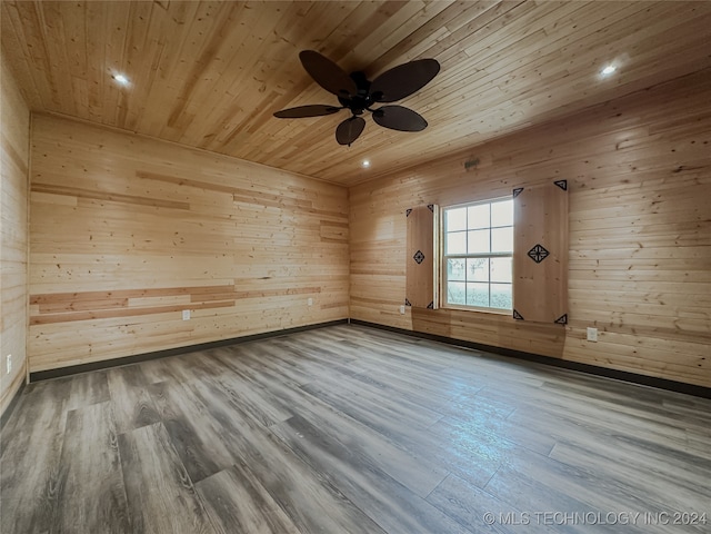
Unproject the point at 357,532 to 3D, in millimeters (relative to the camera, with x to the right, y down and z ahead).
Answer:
(8, 1197, 1262)

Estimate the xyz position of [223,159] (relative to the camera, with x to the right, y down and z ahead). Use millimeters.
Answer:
(-1993, -1623, 4227)

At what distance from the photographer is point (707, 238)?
253cm

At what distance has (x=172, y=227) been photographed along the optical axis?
380 cm

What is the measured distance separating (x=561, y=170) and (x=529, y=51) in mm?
1613

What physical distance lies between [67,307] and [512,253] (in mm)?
5319

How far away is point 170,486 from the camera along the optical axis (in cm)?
153

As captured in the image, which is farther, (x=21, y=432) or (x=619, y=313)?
(x=619, y=313)

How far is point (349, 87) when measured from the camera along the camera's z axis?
218cm

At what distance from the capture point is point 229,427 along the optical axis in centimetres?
209

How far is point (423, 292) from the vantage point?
444cm

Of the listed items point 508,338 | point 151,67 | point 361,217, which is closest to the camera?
point 151,67

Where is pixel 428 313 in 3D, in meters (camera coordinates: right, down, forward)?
(1.19, 0.75, 4.55)

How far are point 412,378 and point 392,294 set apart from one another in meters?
2.19

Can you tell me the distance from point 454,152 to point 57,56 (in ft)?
14.2

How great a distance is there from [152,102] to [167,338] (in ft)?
9.20

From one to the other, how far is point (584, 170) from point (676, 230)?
1.00m

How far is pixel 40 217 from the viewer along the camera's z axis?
117 inches

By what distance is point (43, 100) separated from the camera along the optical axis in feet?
9.14

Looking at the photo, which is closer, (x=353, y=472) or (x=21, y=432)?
(x=353, y=472)

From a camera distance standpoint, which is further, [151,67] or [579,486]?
[151,67]

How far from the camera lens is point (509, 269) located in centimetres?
379

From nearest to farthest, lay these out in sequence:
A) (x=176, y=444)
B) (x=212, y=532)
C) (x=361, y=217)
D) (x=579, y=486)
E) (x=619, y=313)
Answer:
(x=212, y=532), (x=579, y=486), (x=176, y=444), (x=619, y=313), (x=361, y=217)
